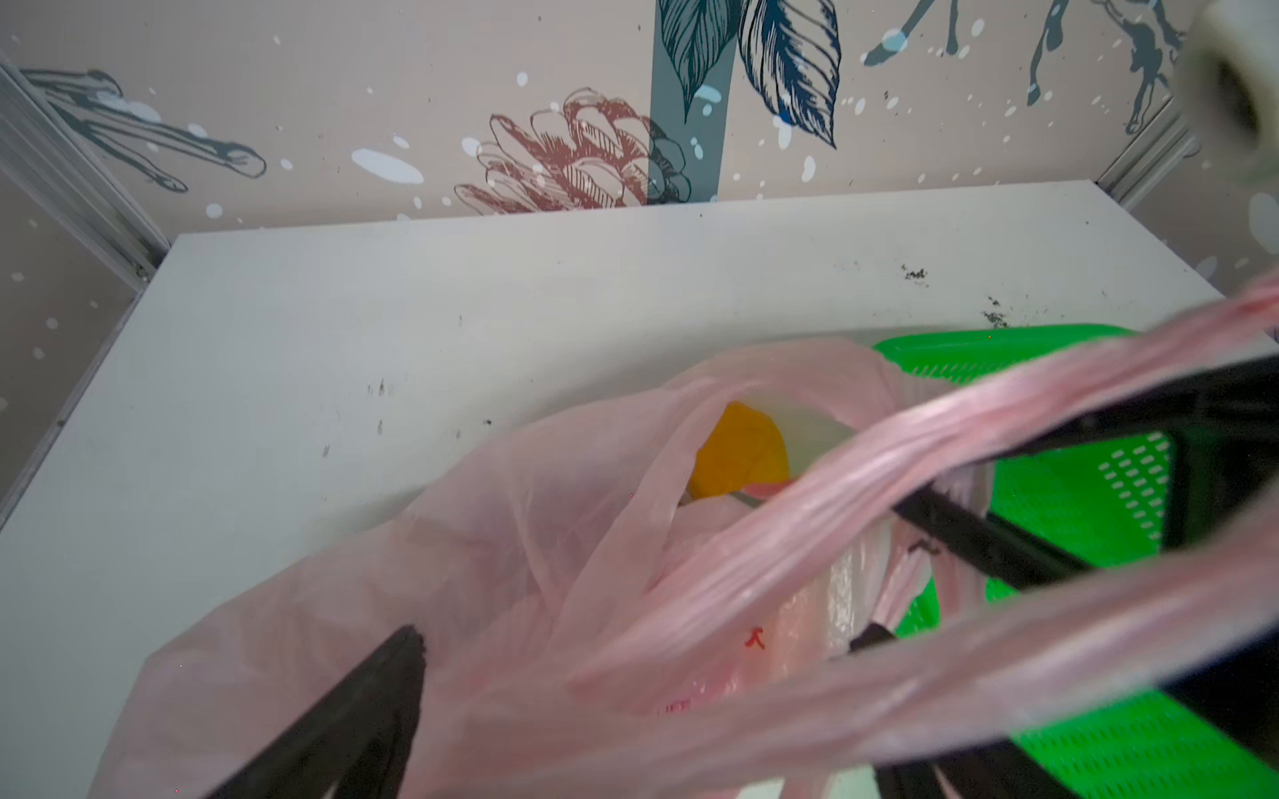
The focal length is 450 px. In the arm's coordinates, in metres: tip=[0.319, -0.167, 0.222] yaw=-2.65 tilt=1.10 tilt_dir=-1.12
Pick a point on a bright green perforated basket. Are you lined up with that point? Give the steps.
Bright green perforated basket: at (1081, 495)
Spot straight below the gripper: (611, 704)
Error right in the picture: about 0.360 m
Error up in the picture: about 0.126 m
Picture right, in the arm's axes = (cos(yaw), sin(yaw)) = (cos(-2.65), sin(-2.65)) = (-0.882, -0.472)
Picture up, in the arm's axes = (-sin(yaw), cos(yaw)) = (0.472, -0.882)
Move = error right * picture right + error up * picture up = 0.360 * (-0.882, -0.472) + 0.126 * (0.472, -0.882) = (-0.258, -0.281) m
Target = tip + move = (0.319, -0.167) + (-0.258, -0.281) = (0.061, -0.448) m
Distance to move = sqrt((-0.258)^2 + (-0.281)^2) = 0.381 m
Lined up (within 0.02 m)? 0.381 >= 0.02, so no
